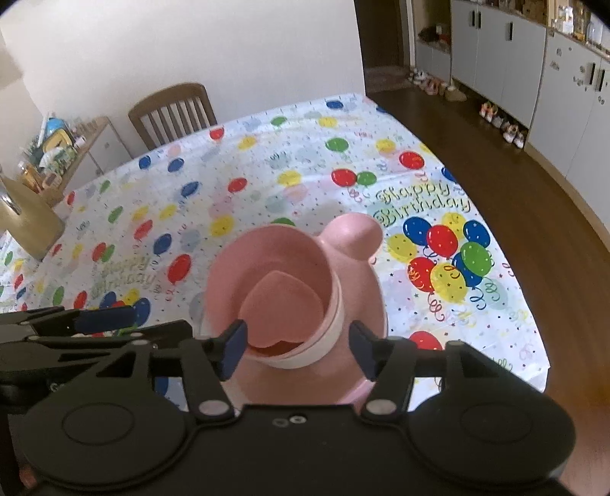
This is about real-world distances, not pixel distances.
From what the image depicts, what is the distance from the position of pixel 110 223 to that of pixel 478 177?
1790 millimetres

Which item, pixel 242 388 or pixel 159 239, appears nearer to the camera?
pixel 242 388

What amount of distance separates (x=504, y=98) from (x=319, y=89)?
4.944 ft

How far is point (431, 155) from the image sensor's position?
0.449 metres

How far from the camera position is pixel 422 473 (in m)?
0.036

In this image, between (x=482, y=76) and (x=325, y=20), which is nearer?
(x=325, y=20)

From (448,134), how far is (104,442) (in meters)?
2.190

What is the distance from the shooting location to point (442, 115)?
1.852 m

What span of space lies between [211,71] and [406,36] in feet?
7.832

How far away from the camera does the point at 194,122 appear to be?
117.1 centimetres

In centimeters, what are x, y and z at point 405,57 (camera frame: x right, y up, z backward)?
(116.4, 220.6, -237.1)

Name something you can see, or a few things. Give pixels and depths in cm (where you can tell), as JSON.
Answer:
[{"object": "pink plate", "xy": [366, 290], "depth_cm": 27.8}, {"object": "cluttered sideboard", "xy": [65, 149]}, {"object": "bowls", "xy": [275, 275], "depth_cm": 25.8}]

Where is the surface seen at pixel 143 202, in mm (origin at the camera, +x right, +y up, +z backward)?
(-335, 123, -538)

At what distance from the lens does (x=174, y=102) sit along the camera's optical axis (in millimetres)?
1067

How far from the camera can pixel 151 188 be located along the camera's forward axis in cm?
56.3

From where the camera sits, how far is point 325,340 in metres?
0.227

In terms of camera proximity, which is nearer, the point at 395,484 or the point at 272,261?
the point at 395,484

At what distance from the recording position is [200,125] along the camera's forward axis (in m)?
1.169
